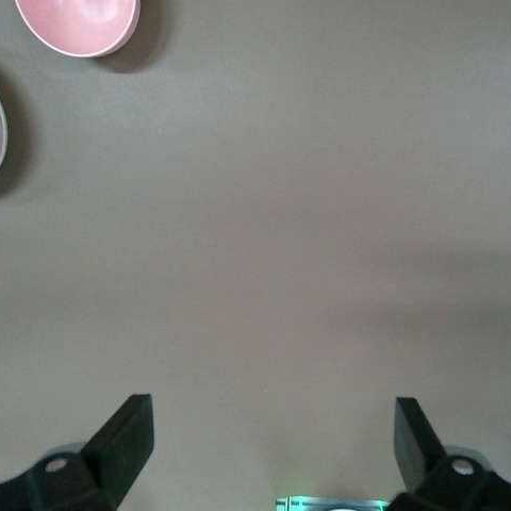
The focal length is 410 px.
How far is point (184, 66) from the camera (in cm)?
51.4
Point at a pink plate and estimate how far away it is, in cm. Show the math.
Location: (76, 27)
Opposite edges: (30, 28), (134, 28)
Span in pixels = 134 - 30 = 104 px
True span ≈ 11.6 cm
Depth = focal length · true span / span in pixels = 410 · 11.6 / 104 = 45.7 cm
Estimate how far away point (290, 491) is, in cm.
67.1
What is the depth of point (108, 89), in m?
0.523
